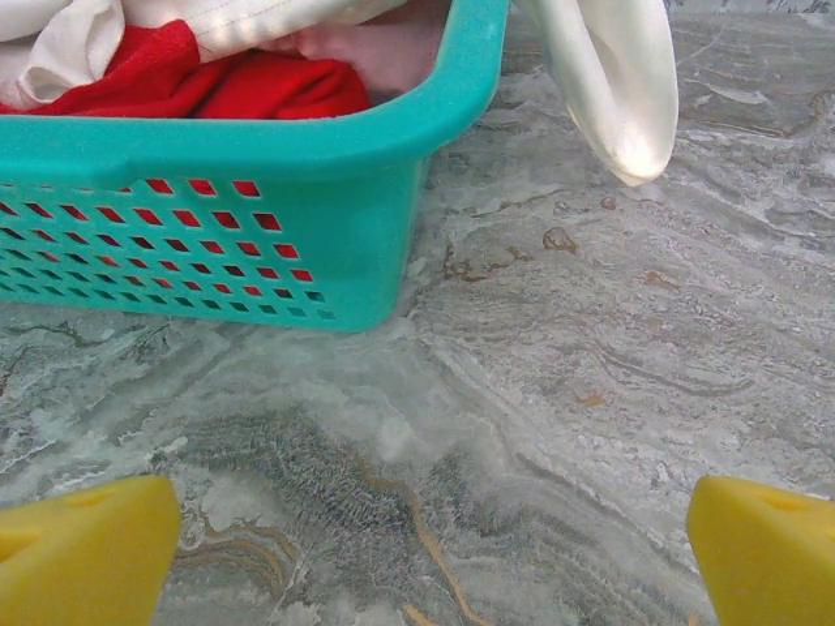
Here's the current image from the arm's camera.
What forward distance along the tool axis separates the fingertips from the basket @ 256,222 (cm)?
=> 5.5
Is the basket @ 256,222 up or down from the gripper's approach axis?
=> up
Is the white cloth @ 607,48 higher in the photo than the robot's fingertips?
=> yes
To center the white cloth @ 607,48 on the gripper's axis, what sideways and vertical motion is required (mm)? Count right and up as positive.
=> [58, 78]
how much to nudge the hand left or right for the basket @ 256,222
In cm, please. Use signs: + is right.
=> -4.4
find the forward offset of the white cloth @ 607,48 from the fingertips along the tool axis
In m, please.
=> 0.122
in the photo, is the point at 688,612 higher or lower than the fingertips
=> lower
